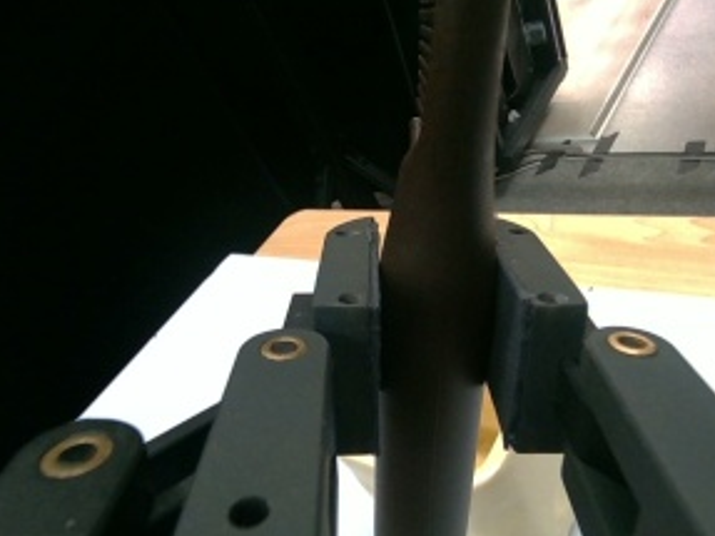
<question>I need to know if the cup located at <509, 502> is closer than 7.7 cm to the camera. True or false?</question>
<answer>False.</answer>
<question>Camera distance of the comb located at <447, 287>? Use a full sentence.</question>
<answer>The range from the camera to the comb located at <447, 287> is 8.8 cm.</answer>
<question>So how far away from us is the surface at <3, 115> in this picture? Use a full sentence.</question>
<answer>The surface at <3, 115> is at a depth of 89.2 cm.</answer>
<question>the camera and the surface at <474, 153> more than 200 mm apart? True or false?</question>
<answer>False.</answer>
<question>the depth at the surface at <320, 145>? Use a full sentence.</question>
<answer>Seen from the camera, the surface at <320, 145> lies at a depth of 147.9 cm.</answer>
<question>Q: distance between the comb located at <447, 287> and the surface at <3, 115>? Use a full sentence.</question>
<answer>distance from the comb located at <447, 287> to the surface at <3, 115> is roughly 102.0 cm</answer>
